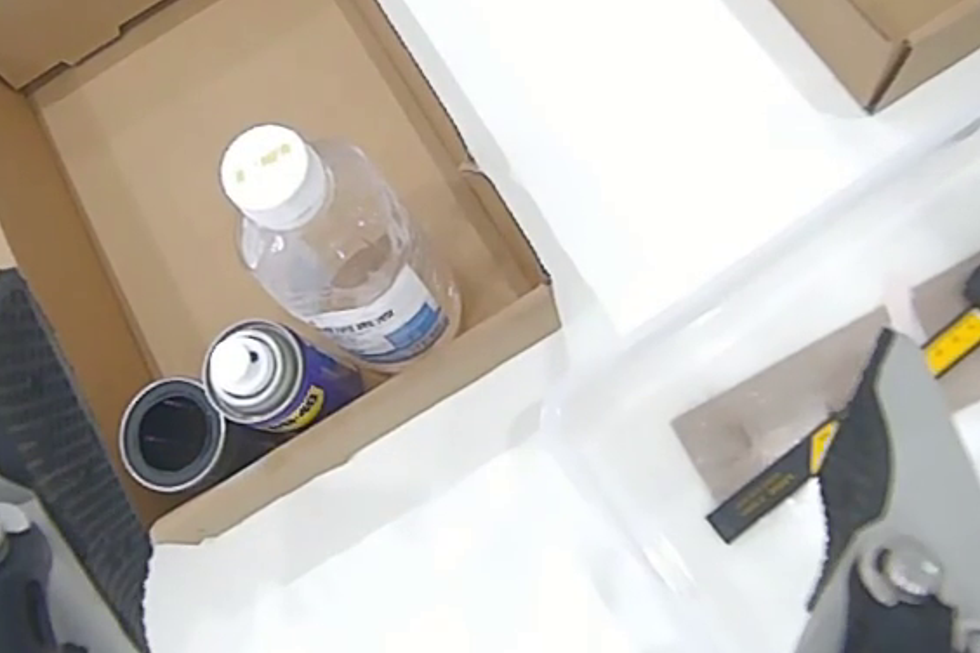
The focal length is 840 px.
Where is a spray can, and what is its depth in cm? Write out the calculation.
Location: (271, 377)
Opposite edges: (252, 426), (303, 341)
Apparent span = sqrt((303 - 252)**2 + (426 - 341)**2) = 99 px
Real span ~ 4.0 cm
Distance = focal length * real span / apparent span = 840 * 4.0 / 99 = 33.9 cm
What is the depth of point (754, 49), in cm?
44.4
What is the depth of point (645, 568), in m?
0.39
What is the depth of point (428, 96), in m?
0.40
